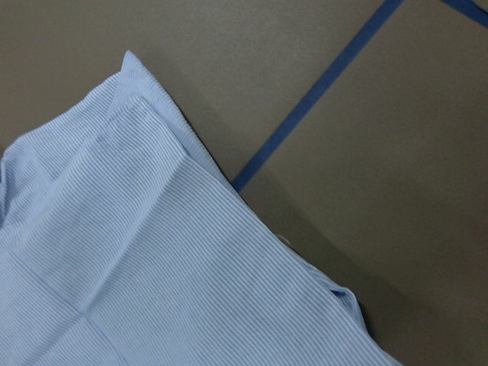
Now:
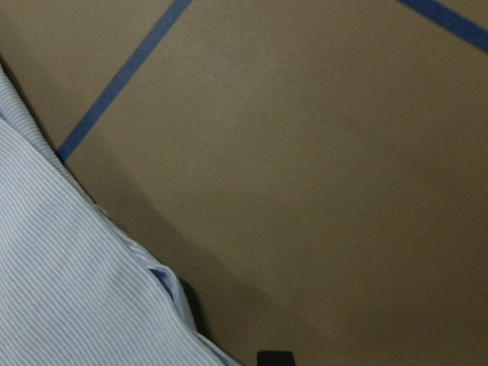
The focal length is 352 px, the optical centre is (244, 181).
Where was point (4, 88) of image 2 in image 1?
[187, 132]
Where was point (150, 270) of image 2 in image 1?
[332, 291]
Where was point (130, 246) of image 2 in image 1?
[312, 271]
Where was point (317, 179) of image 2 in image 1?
[479, 221]
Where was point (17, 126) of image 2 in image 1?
[203, 166]
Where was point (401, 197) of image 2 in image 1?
out of view
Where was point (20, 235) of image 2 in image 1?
[212, 256]
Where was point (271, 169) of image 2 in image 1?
[435, 210]
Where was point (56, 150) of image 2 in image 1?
[231, 182]
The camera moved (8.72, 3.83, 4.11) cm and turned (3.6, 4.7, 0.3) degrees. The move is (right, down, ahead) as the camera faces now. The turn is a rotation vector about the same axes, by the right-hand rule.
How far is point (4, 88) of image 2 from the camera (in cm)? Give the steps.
Same point in image 1: (187, 132)
Lens distortion: small
Corrected for the turn = (187, 132) rotated by (-3.6, -4.7, -0.3) degrees = (157, 154)
Parallax in x = 157 - 4 = 153 px
Pixels from centre = 157 - 244 = -87 px
Depth = (focal length × move right - pixels from centre × move ahead) / parallax = (352 × 8.72 - (-87) × 4.11) / 153 = (3069.44 - (-357.57)) / 153 = 3427.01 / 153 = 22.4 cm
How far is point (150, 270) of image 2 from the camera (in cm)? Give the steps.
Same point in image 1: (332, 291)
Lens distortion: small
Corrected for the turn = (332, 291) rotated by (-3.6, -4.7, -0.3) degrees = (304, 313)
Parallax in x = 304 - 150 = 154 px
Pixels from centre = 304 - 244 = 60 px
Depth = (focal length × move right - pixels from centre × move ahead) / parallax = (352 × 8.72 - 60 × 4.11) / 154 = (3069.44 - 246.6) / 154 = 2822.84 / 154 = 18.3 cm
